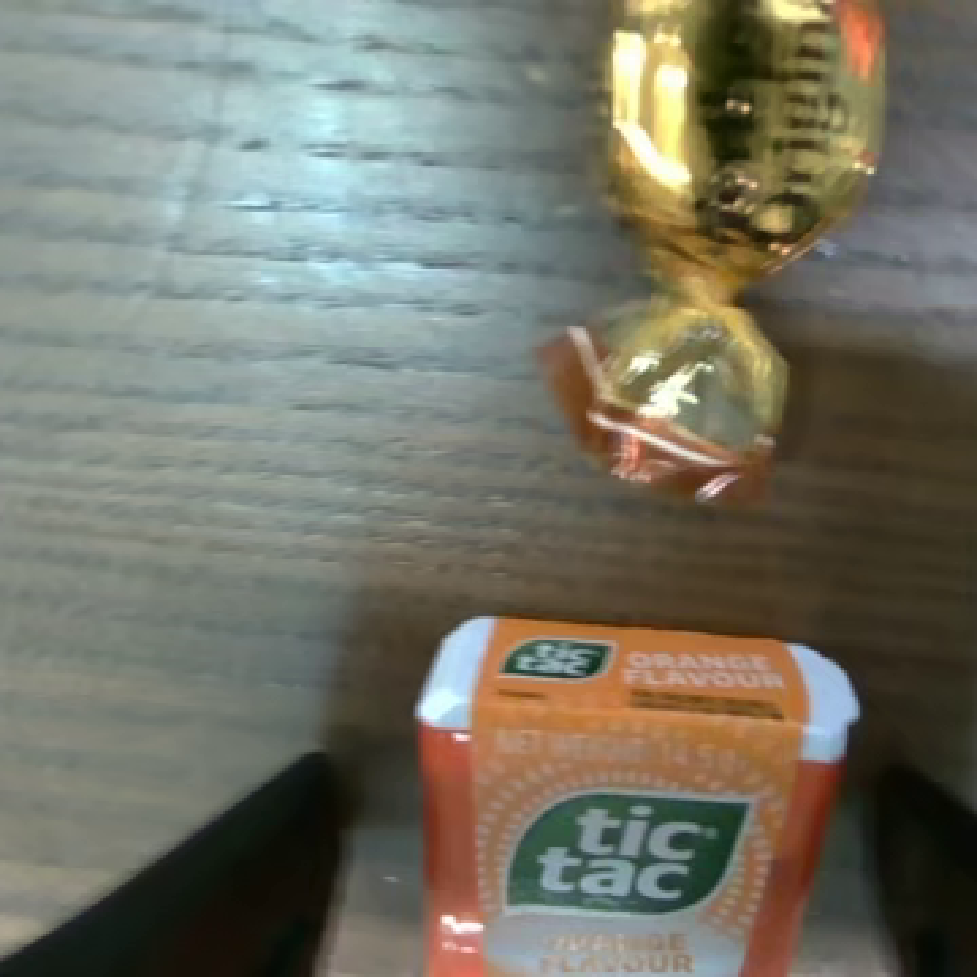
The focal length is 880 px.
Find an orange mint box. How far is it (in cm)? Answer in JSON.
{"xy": [628, 744], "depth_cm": 7.6}
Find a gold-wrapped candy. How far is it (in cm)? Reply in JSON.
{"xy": [744, 77], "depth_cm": 6.0}
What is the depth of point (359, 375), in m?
0.079
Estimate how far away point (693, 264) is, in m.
0.068
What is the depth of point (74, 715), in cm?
9.3
